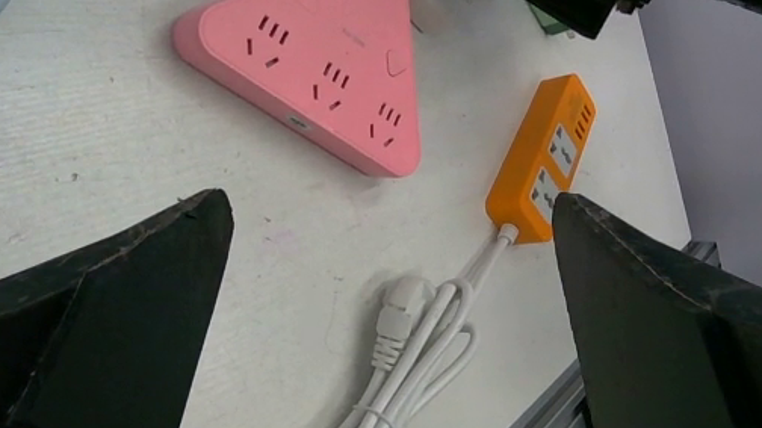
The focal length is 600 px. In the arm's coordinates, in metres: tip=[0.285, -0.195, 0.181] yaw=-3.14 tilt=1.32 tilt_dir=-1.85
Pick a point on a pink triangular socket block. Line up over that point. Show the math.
Pink triangular socket block: at (312, 46)
Going straight down, the gripper lands at: (124, 255)
Gap right in the image ≈ 0.062 m
Gap up in the image ≈ 0.108 m
Image right, in the arm's axes = (cos(yaw), sin(yaw)) = (cos(-3.14), sin(-3.14)) = (-1.000, -0.002)
Image up, in the arm's axes = (-sin(yaw), cos(yaw)) = (0.002, -1.000)
Move = gap right × image right + gap up × image up = 0.062 × (-1.000, -0.002) + 0.108 × (0.002, -1.000) = (-0.062, -0.108) m
Target = tip + move = (0.285, -0.195) + (-0.062, -0.108) = (0.223, -0.303) m
Length of the move = √((-0.062)² + (-0.108)²) = 0.125 m
Lined up before moving (within 0.02 m)? 0.125 ≥ 0.02, so no
